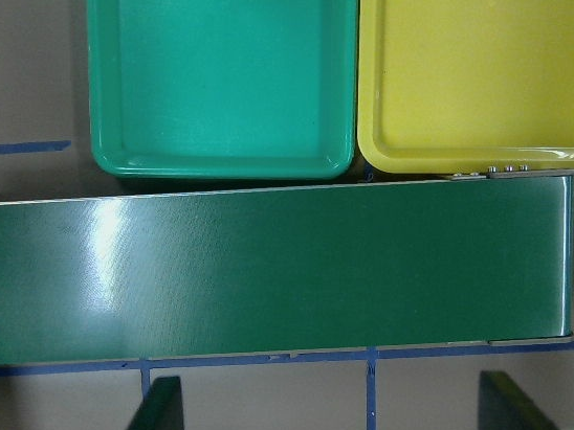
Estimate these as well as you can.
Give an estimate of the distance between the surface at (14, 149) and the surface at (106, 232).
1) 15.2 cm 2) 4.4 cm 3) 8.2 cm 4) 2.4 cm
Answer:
1
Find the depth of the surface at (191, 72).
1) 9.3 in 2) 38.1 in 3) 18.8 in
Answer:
3
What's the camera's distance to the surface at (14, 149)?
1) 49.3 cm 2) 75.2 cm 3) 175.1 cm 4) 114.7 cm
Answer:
1
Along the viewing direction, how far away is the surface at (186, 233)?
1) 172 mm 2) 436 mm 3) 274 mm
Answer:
2
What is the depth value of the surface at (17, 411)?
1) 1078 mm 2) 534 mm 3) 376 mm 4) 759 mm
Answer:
2
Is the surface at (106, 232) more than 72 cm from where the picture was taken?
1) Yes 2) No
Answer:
2
